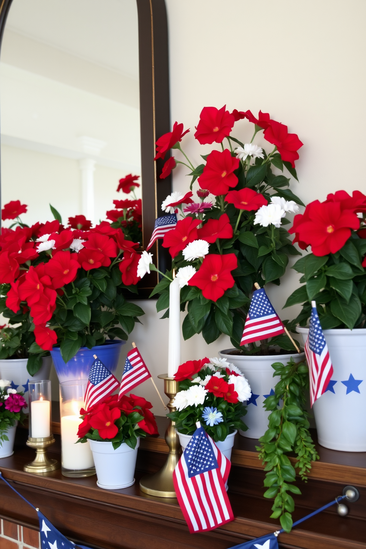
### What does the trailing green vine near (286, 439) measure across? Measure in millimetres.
I'd say 82 millimetres.

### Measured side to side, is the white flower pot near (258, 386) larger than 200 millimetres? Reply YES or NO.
NO

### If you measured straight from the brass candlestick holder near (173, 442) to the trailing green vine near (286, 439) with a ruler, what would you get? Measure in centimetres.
approx 23.7 centimetres

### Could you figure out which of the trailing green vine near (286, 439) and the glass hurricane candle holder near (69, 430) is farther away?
The glass hurricane candle holder is the more distant one.

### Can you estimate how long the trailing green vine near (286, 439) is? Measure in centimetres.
Around 26.8 centimetres long.

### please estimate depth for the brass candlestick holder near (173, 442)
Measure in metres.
I'd say 1.277 metres.

